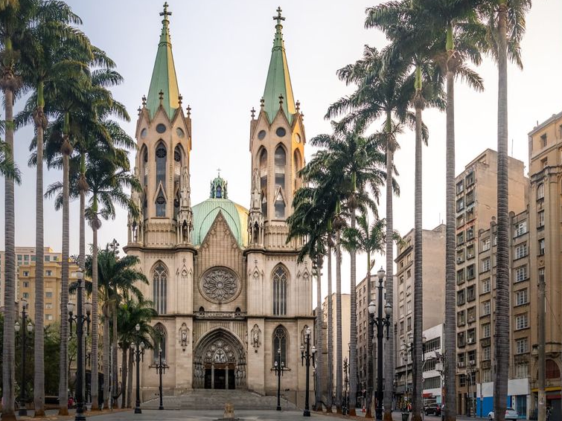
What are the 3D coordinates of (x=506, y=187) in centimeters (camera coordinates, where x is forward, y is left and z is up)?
(3004, -801, 81)

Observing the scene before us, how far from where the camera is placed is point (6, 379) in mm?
34972

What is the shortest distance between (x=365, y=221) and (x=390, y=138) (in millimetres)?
12772

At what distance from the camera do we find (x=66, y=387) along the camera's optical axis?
46.1m

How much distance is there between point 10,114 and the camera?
119 ft

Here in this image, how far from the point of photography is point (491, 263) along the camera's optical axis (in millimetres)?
79195

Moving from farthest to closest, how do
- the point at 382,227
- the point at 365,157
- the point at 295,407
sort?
the point at 295,407 > the point at 382,227 > the point at 365,157

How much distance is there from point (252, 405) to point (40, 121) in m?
45.0

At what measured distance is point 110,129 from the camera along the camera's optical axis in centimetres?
5217

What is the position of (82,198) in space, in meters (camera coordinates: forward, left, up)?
(50.40, 11.80, 0.69)

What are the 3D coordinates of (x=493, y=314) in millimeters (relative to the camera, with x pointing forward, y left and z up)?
(77667, -19575, -9548)

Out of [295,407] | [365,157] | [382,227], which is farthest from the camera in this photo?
[295,407]

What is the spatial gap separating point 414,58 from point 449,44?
500 centimetres

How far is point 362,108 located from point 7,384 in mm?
24061

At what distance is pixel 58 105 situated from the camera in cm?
4418

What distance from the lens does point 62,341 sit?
44.5m

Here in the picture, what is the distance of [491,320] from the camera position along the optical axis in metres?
77.5

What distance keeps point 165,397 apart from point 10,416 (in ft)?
150

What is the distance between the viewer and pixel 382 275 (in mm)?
35322

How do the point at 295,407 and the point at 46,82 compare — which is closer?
the point at 46,82

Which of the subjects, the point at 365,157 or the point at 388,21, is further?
the point at 365,157

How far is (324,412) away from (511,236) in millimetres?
24120

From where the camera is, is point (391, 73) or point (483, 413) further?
point (483, 413)
